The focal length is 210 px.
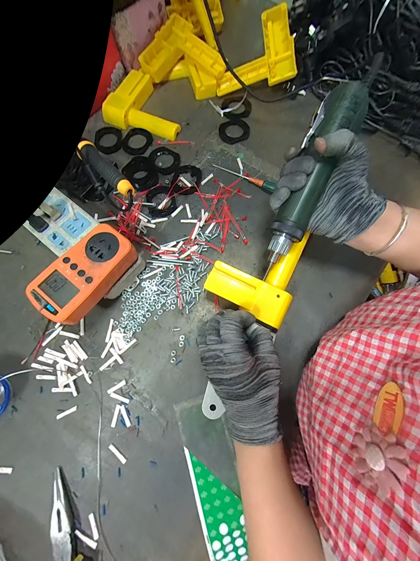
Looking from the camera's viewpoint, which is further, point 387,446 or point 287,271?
point 287,271

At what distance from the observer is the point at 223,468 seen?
10.56 inches

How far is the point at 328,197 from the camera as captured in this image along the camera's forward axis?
26.0 cm

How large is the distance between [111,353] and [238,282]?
0.205 m

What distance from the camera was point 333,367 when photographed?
0.214 metres

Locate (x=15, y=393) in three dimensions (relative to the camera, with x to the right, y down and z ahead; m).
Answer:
(-0.274, 0.159, 0.298)

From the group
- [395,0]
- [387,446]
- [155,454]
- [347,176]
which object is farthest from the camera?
[395,0]

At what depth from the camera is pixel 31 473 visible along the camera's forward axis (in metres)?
0.270

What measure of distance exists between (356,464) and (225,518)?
0.661 feet

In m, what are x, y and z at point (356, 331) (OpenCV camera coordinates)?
(0.147, 0.051, 0.213)

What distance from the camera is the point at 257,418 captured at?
0.215m

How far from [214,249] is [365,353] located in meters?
0.233

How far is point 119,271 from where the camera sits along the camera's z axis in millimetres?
279

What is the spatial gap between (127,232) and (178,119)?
10.25 inches

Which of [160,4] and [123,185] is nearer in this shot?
[123,185]

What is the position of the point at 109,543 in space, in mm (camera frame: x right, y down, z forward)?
(-120, 314, 254)

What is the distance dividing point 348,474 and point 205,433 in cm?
17.2

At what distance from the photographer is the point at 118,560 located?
249 millimetres

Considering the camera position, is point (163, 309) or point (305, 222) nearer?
point (305, 222)

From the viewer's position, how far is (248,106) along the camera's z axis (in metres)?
0.418

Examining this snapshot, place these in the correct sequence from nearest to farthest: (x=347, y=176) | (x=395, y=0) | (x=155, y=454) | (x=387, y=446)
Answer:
(x=387, y=446)
(x=347, y=176)
(x=155, y=454)
(x=395, y=0)

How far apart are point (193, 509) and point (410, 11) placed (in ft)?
2.751

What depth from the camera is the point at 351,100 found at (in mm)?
238
